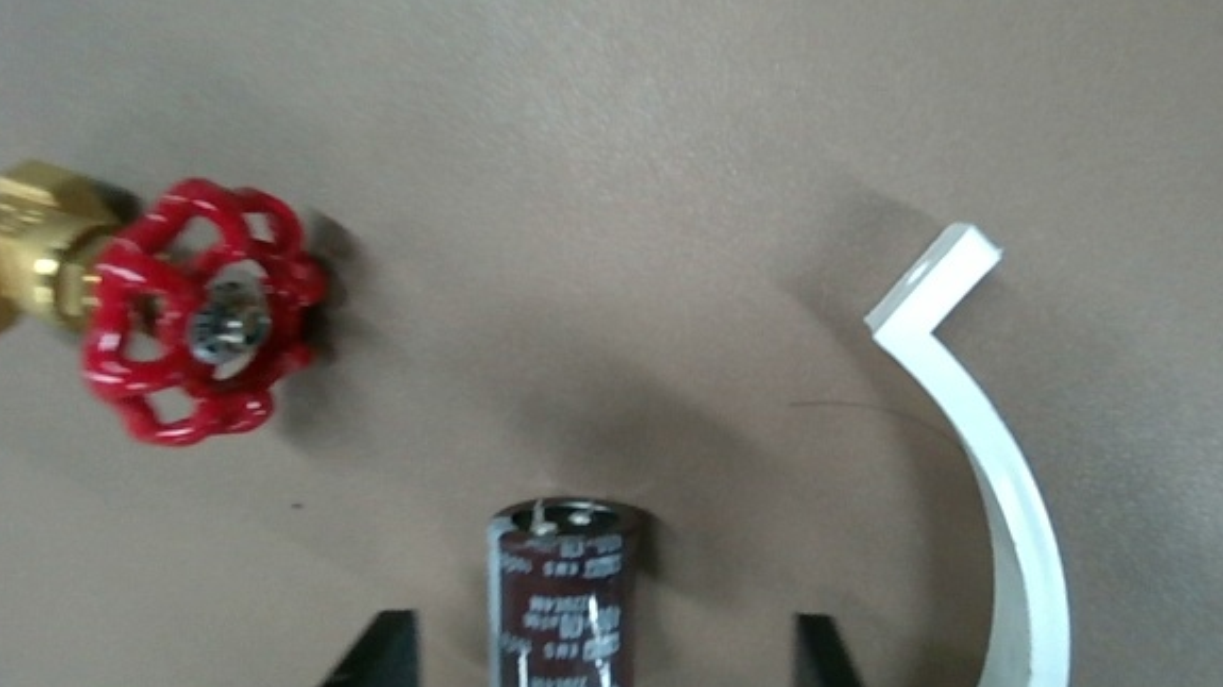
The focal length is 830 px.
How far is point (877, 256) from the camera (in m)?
0.16
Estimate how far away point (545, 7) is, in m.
0.17
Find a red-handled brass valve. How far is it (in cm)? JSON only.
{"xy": [198, 313], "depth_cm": 14.2}
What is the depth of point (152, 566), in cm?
19.5
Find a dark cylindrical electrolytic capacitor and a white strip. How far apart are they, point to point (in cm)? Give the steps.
Dark cylindrical electrolytic capacitor: at (568, 632), depth ≈ 15.7 cm
White strip: at (1011, 505), depth ≈ 14.7 cm
Offset in the image plane ≈ 8.4 cm
Depth offset = 15.7 − 14.7 = 1.0 cm
Total distance = √(offset in the image plane² + depth offset²) = √(8.4² + 1.0²) = 8.5 cm
